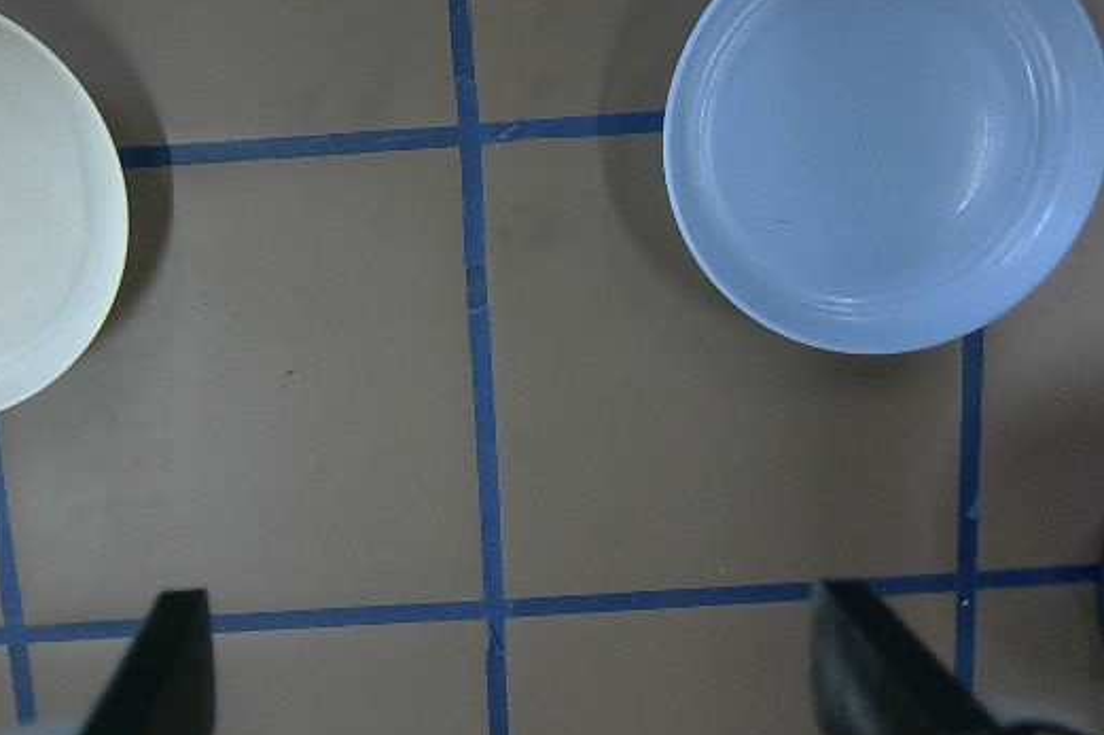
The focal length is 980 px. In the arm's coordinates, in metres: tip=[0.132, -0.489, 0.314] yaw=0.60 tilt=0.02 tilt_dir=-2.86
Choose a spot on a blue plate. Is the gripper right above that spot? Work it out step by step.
Blue plate: pixel (884, 126)
Where the gripper would land: (474, 314)
Offset right in the image: about 0.194 m
Offset up in the image: about 0.088 m
Image right, in the arm's axes = (cos(yaw), sin(yaw)) = (cos(0.60), sin(0.60)) = (0.825, 0.565)
Image up, in the arm's axes = (-sin(yaw), cos(yaw)) = (-0.565, 0.825)
Move = offset right * image right + offset up * image up = 0.194 * (0.825, 0.565) + 0.088 * (-0.565, 0.825) = (0.110, 0.182) m
Target = tip + move = (0.132, -0.489) + (0.110, 0.182) = (0.242, -0.307) m
Length of the move = sqrt(0.110^2 + 0.182^2) = 0.213 m
Lined up (within 0.02 m)? 0.213 >= 0.02, so no
